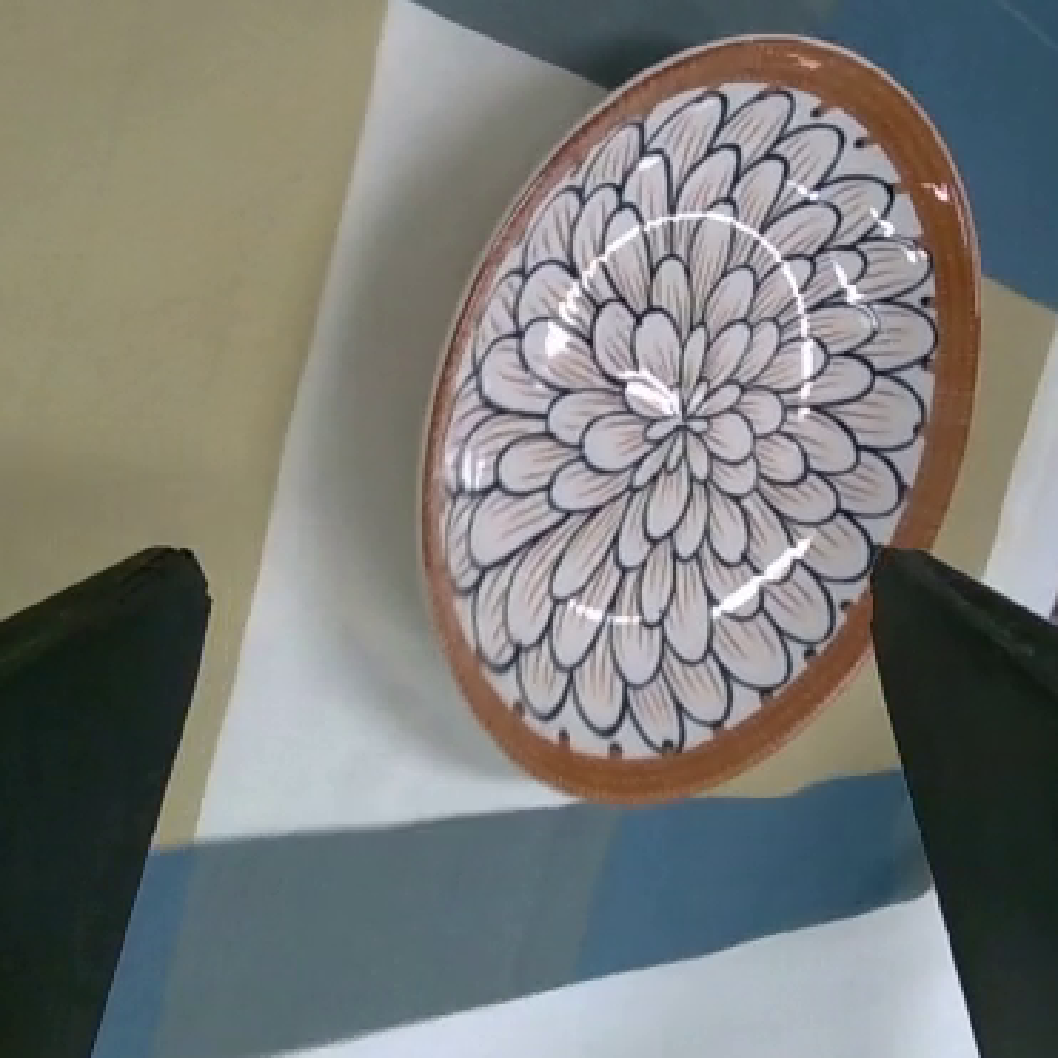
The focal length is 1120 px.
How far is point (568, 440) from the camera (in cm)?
29.1
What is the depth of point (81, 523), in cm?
22.2
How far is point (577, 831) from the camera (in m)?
0.339
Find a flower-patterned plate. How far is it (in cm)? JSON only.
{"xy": [705, 383], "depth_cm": 31.6}
